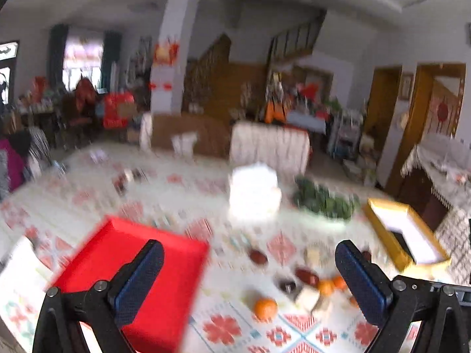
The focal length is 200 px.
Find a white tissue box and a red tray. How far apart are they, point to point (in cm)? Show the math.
White tissue box: at (254, 191), depth ≈ 54.0 cm
Red tray: at (174, 284), depth ≈ 30.1 cm
Offset in the image plane ≈ 20.8 cm
Depth offset = 54.0 - 30.1 = 23.9 cm
Total distance = √(offset in the image plane² + depth offset²) = √(20.8² + 23.9²) = 31.7 cm
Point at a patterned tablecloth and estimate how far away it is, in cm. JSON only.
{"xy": [237, 332], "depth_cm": 24.4}
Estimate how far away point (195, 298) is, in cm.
28.7
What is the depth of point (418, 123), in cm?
203.8
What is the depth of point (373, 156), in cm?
316.1
